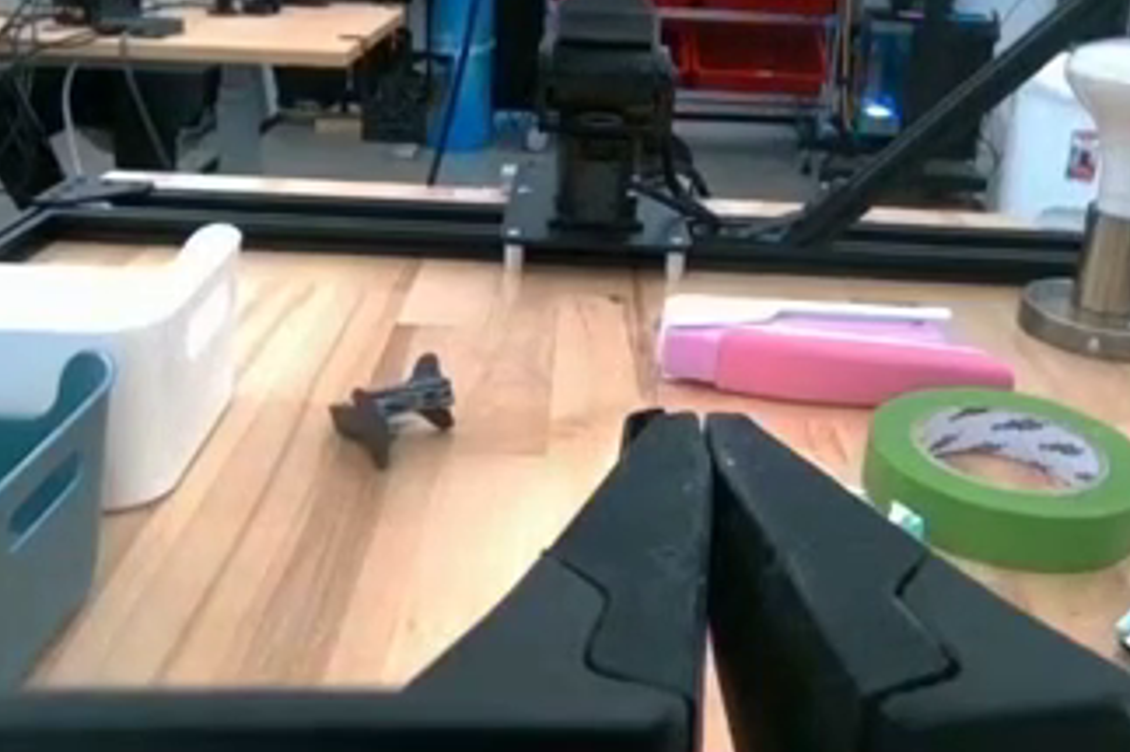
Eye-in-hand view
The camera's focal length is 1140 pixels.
(1) Need the pink stapler's length. I need it in cm. Roughly is fine.
Solution: 18 cm.
(2) Which has the larger distance to the camera, the pink stapler or the green tape roll?
Solution: The pink stapler.
(3) In the actual world, the pink stapler at pixel (792,351) is how far from the green tape roll at pixel (1065,526) (cm)? Roughly is fine.
Solution: 17 cm.
